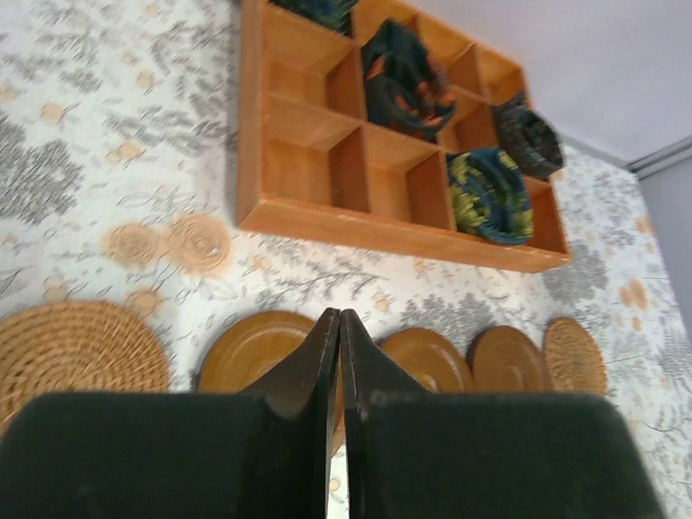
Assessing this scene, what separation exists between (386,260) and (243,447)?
0.34 m

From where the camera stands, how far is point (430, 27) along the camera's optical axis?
44.5 centimetres

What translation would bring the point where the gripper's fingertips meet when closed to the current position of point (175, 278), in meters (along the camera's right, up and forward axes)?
(-0.108, 0.010, 0.121)

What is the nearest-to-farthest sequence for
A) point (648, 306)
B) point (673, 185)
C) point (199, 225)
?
1. point (199, 225)
2. point (648, 306)
3. point (673, 185)

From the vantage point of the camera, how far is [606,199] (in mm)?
641

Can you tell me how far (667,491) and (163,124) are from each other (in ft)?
2.12

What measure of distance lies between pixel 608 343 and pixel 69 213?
0.57 m

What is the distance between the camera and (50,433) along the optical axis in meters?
0.03

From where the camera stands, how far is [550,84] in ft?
1.82

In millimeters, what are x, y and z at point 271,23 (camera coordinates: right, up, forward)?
(-61, 193, 332)

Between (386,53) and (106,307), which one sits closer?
(106,307)

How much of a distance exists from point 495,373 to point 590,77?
1.395 feet

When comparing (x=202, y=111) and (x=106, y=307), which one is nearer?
(x=106, y=307)

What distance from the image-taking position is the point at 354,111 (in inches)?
13.71

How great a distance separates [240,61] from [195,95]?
5.5cm

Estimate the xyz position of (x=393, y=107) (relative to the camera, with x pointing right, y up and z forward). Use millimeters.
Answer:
(36, 126, 336)

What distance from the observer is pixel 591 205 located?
0.61 metres

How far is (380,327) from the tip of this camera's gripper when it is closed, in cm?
19.8

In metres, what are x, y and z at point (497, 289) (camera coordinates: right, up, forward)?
(0.155, -0.025, 0.437)

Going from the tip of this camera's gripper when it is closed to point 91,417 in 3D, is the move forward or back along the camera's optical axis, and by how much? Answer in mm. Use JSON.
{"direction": "back", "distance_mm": 117}

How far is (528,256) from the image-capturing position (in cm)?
41.4

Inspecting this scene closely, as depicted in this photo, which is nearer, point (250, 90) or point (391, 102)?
point (250, 90)

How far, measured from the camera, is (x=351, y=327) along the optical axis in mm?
122

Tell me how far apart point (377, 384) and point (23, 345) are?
0.715 feet

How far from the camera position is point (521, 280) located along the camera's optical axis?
18.20 inches

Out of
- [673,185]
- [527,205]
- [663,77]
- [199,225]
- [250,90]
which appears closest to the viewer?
[199,225]

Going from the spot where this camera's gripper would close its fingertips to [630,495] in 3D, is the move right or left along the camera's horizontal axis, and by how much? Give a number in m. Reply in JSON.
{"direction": "right", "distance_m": 0.024}
